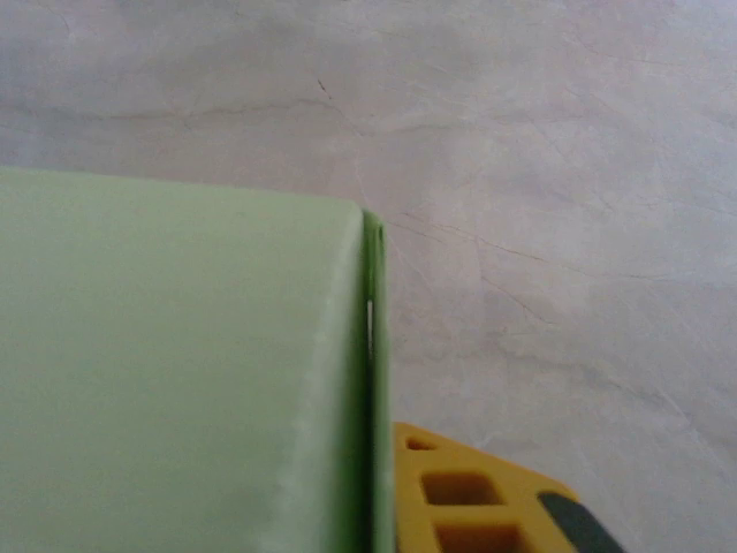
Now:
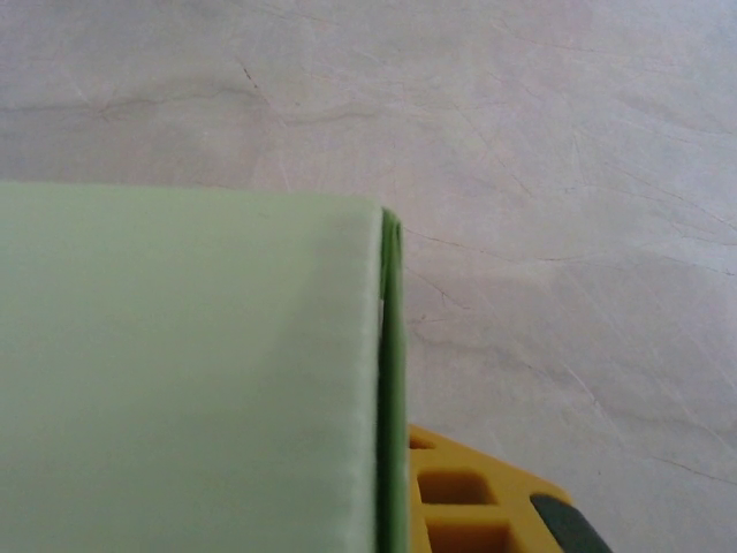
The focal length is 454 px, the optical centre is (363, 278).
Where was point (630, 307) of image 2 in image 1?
[724, 328]
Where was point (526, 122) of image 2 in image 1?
[604, 136]
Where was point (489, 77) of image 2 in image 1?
[564, 91]
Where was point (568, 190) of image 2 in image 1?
[651, 206]
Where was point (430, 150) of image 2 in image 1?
[506, 163]
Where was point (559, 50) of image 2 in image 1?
[635, 63]
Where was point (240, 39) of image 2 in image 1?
[314, 52]
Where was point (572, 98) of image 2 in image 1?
[652, 112]
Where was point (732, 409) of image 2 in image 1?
out of view
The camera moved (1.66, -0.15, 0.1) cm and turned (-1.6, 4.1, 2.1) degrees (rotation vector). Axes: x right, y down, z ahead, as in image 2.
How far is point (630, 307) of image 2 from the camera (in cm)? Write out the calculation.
Match in image 1: (724, 328)
Lens distortion: small
Corrected for the turn = (724, 328) rotated by (1.6, -4.1, -2.1) degrees = (674, 301)
Parallax in x = 674 - 630 = 44 px
Pixels from centre = 674 - 363 = 311 px
Depth = (focal length * move right - pixels from centre * move ahead) / parallax = (454 * 1.66 - 311 * 0.1) / 44 = (753.64 - 31.1) / 44 = 722.54 / 44 = 16.4 cm
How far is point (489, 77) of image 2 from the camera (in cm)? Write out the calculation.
Match in image 1: (564, 91)
Lens distortion: small
Corrected for the turn = (564, 91) rotated by (1.6, -4.1, -2.1) degrees = (521, 75)
Parallax in x = 521 - 489 = 32 px
Pixels from centre = 521 - 363 = 158 px
Depth = (focal length * move right - pixels from centre * move ahead) / parallax = (454 * 1.66 - 158 * 0.1) / 32 = (753.64 - 15.8) / 32 = 737.84 / 32 = 23.1 cm
